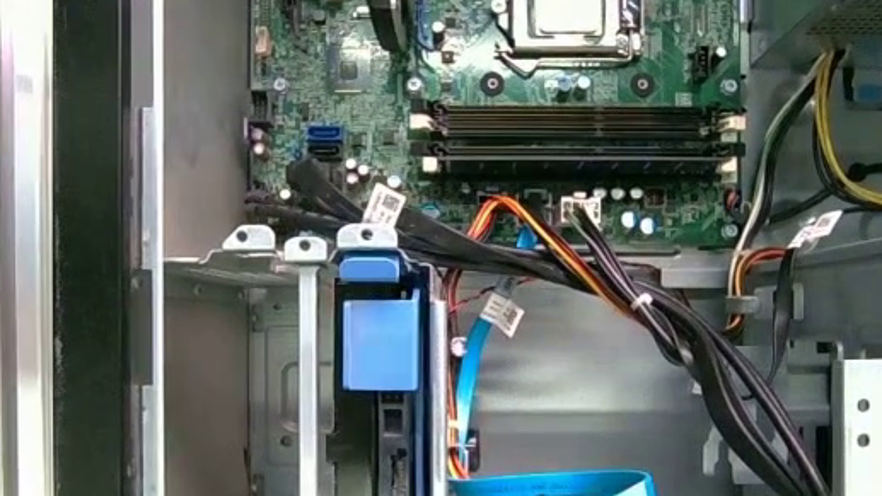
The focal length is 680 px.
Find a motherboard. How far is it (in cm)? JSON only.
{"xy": [456, 55], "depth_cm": 33.5}
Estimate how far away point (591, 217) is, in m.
0.307
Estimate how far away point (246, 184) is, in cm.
33.2
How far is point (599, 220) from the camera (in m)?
0.313
